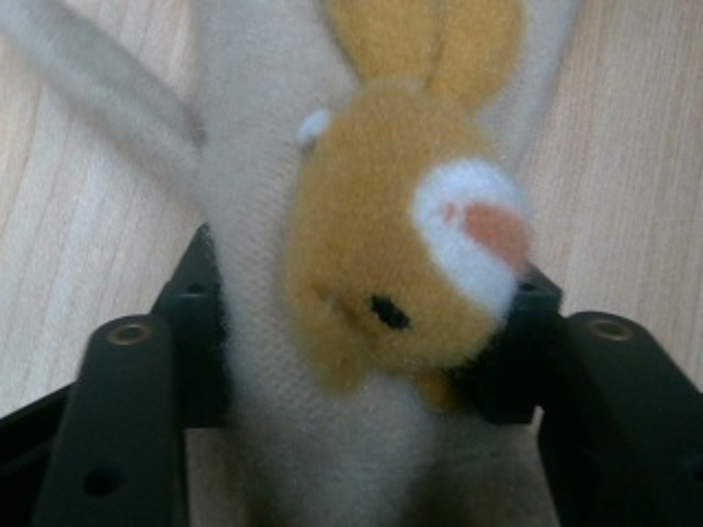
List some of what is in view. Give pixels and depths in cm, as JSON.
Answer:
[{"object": "toy", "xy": [370, 253], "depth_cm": 6.8}]

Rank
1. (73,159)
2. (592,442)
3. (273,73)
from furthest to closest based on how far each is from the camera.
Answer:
(73,159) → (273,73) → (592,442)

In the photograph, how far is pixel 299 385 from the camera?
3.04 inches

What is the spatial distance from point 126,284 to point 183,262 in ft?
0.091

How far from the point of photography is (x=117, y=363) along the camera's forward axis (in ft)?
0.205

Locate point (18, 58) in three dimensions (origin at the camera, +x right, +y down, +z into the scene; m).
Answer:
(-0.081, -0.050, 0.107)

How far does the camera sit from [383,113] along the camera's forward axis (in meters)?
0.072

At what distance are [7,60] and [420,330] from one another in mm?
116

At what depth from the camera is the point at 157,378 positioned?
0.199 feet

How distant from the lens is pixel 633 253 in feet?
0.387

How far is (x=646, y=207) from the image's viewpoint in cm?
12.0

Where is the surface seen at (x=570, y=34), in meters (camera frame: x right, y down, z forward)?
(0.054, -0.057, 0.122)

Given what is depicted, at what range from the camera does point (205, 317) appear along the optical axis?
0.248 ft

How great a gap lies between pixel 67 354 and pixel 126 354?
0.048 m

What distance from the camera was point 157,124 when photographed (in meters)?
0.104

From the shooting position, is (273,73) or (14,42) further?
(14,42)

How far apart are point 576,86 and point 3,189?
0.139 m

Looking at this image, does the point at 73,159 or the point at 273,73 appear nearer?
the point at 273,73
